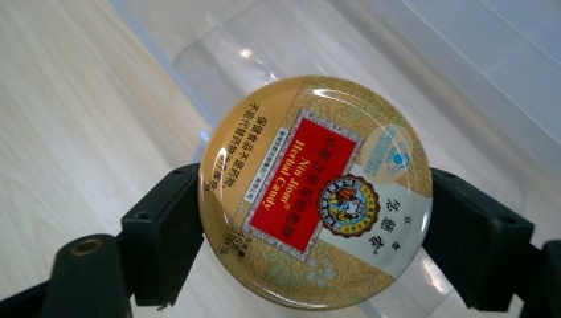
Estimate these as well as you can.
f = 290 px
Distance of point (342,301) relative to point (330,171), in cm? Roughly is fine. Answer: about 4 centimetres
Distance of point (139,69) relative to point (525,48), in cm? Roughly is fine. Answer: about 37 centimetres
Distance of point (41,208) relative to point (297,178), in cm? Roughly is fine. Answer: about 25 centimetres
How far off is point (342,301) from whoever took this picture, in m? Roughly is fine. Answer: about 0.08 metres
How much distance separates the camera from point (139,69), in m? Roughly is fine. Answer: about 0.26 metres
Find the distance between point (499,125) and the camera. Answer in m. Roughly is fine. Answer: about 0.26 metres
